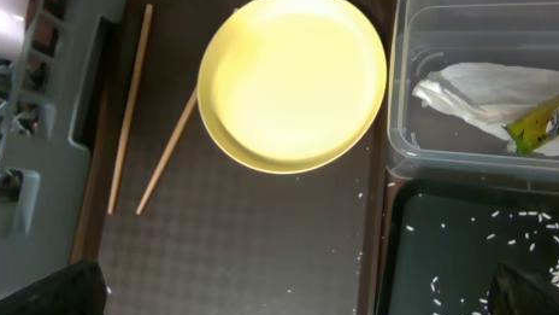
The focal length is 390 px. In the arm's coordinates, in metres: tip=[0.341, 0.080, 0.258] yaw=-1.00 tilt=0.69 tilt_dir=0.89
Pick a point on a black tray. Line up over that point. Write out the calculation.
Black tray: pixel (240, 266)
Spot straight below the gripper: (367, 256)
Offset right in the image ≈ -0.119 m
Offset up in the image ≈ -0.011 m
Image right, in the arm's axes = (cos(yaw), sin(yaw)) = (cos(-1.00), sin(-1.00)) = (0.540, -0.841)
Image up, in the arm's axes = (-sin(yaw), cos(yaw)) = (0.841, 0.540)
Move = offset right × image right + offset up × image up = -0.119 × (0.540, -0.841) + (-0.011) × (0.841, 0.540) = (-0.074, 0.094) m
Target = tip + move = (0.341, 0.080) + (-0.074, 0.094) = (0.267, 0.174) m
Length of the move = √((-0.074)² + 0.094²) = 0.120 m
Already lined up (within 0.02 m)? 0.120 ≥ 0.02, so no
